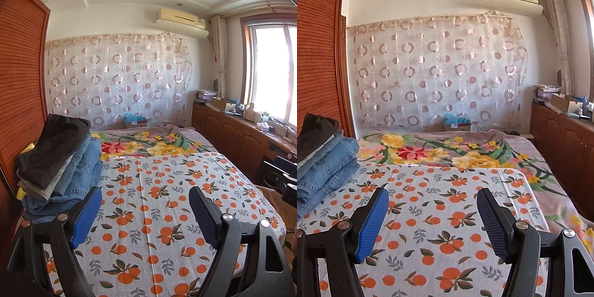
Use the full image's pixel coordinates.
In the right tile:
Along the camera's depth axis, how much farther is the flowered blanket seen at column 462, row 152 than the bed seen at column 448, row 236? 0.92 meters behind.
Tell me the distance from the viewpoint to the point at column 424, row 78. 2.03 meters from the camera.
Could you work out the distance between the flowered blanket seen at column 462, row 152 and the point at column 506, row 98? approx 1.29 meters
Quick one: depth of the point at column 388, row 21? I'd say 1.70 meters.
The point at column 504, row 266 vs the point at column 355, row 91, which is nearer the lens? The point at column 504, row 266 is the nearer one.
